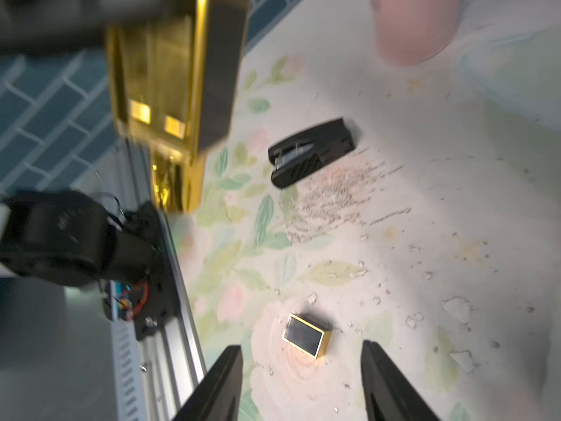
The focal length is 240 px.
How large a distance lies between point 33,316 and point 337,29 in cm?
68.5

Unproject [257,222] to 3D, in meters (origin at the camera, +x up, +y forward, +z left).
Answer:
(-0.015, 0.301, 0.028)

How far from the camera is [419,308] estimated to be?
0.194 metres

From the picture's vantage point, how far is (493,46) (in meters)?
0.242

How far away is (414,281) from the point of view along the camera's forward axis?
7.94 inches

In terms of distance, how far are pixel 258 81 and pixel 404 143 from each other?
0.852 feet

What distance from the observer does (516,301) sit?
0.167 metres

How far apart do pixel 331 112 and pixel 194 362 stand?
32.9 centimetres

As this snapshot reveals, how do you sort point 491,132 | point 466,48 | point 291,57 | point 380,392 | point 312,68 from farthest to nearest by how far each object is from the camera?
point 291,57 > point 312,68 > point 466,48 > point 491,132 > point 380,392

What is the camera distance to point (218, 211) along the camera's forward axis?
0.337 meters

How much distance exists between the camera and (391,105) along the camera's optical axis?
10.73 inches

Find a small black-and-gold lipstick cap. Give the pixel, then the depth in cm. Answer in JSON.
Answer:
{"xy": [306, 339], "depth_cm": 20.9}

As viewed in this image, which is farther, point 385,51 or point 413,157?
point 385,51

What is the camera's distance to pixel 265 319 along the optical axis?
0.252m

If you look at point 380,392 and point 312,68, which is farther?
point 312,68

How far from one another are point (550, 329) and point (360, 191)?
175mm

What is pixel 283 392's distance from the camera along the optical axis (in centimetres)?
21.9

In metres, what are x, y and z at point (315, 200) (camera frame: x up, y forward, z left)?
(0.010, 0.275, -0.042)
